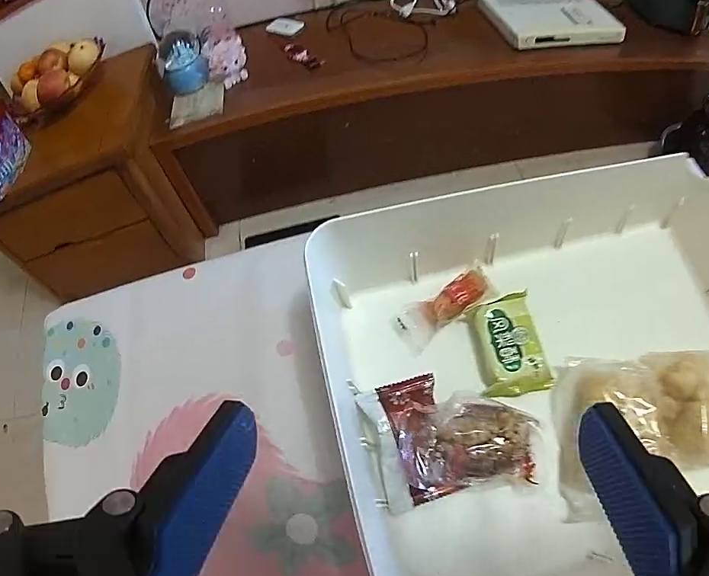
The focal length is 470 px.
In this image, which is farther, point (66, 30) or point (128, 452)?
point (66, 30)

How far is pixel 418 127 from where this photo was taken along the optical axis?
1.02 metres

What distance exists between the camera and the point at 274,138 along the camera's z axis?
0.97 m

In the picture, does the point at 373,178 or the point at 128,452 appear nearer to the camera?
the point at 128,452

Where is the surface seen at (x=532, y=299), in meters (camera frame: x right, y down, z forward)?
(0.127, 0.008, 0.319)

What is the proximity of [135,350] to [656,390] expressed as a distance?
38.3 centimetres

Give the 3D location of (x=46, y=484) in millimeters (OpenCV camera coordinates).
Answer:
(-258, 158, 298)

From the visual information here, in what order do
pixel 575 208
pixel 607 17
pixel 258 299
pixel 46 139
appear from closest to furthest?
pixel 575 208 → pixel 258 299 → pixel 46 139 → pixel 607 17

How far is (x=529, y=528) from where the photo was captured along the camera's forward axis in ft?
0.81

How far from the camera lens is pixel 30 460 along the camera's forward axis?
96.0 cm

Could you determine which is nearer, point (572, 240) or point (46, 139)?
point (572, 240)

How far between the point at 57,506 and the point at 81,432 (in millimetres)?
67

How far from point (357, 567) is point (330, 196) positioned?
102.9cm

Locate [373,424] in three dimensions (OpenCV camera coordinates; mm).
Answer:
(11, 83, 278)

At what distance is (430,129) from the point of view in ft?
3.40

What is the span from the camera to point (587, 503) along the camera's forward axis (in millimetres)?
246

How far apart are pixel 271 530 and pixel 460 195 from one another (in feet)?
0.80

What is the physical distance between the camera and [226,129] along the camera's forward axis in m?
0.92

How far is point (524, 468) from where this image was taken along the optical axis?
10.18 inches

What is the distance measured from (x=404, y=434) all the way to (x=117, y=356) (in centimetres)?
23.6

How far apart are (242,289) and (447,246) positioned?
16.0 cm

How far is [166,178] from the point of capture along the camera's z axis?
0.97 m

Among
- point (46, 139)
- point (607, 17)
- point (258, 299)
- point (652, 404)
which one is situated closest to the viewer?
point (652, 404)
